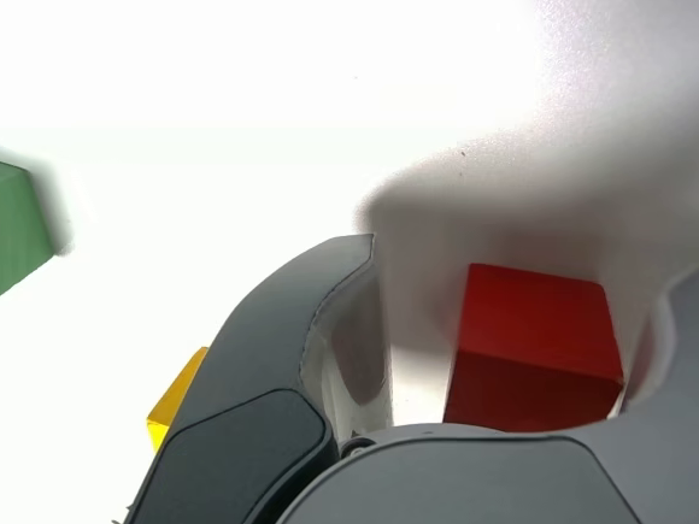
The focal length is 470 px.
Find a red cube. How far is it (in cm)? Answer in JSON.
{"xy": [536, 369], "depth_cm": 11.2}
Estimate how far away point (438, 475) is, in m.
0.057
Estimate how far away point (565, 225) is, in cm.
13.2
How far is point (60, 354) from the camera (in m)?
0.242
